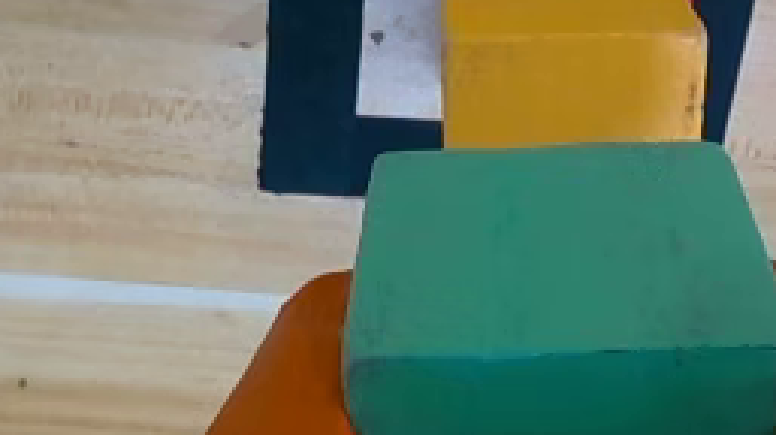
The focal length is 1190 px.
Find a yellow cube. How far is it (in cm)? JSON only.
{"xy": [560, 52], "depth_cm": 17.2}
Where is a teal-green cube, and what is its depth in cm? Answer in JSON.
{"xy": [575, 339], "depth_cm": 10.9}
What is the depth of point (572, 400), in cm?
11.0
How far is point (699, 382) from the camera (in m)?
0.109
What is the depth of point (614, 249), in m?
0.119
